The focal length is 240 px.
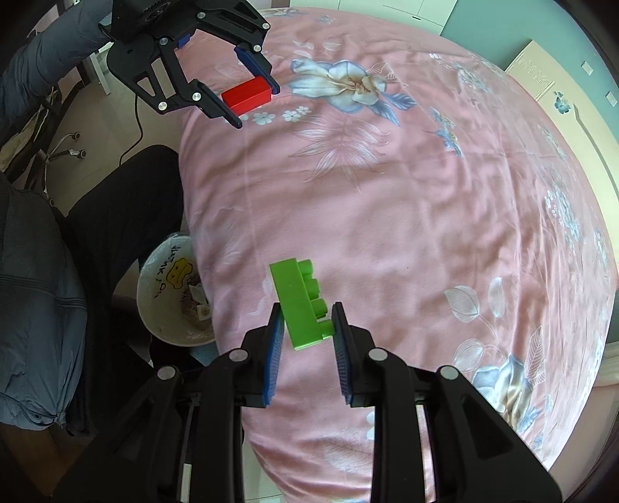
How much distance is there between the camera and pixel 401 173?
291 mm

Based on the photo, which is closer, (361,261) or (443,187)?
(361,261)

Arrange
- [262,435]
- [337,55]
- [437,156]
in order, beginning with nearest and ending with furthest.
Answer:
1. [262,435]
2. [437,156]
3. [337,55]

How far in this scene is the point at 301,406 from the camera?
0.192 meters

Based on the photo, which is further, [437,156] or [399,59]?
[399,59]

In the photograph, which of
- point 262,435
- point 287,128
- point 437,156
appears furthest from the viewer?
point 437,156

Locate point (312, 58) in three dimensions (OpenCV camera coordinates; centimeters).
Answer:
(1.2, -40.7, 37.0)

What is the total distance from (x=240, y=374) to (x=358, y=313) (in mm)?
165

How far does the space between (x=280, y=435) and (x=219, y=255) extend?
7.92 inches

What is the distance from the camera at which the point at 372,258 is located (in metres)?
0.242

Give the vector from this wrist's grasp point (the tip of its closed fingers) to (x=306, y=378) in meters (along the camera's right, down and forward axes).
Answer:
(-0.001, 0.079, 0.070)

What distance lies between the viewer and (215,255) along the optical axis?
24.4 cm

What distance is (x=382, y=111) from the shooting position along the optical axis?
1.057ft

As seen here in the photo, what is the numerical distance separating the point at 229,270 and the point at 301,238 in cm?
7.9

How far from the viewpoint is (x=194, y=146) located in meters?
0.281

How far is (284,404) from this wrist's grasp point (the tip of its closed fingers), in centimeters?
12.9

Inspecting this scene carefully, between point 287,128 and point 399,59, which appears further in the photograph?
point 399,59

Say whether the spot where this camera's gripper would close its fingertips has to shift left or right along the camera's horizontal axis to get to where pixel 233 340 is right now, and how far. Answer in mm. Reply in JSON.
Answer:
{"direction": "left", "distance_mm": 75}

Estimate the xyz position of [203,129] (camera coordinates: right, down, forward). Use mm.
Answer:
(-148, -177, 282)

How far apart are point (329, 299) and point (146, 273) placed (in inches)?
17.88

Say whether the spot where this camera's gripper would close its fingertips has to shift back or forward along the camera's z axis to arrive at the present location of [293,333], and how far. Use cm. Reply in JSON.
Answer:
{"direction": "back", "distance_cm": 2.7}

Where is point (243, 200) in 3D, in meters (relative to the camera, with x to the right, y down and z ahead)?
(-0.067, -0.056, 0.241)

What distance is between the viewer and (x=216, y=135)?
27.3cm

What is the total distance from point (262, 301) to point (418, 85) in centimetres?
53.9

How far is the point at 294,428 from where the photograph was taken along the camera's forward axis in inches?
7.32

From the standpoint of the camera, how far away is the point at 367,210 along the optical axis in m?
0.257

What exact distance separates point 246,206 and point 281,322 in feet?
0.522
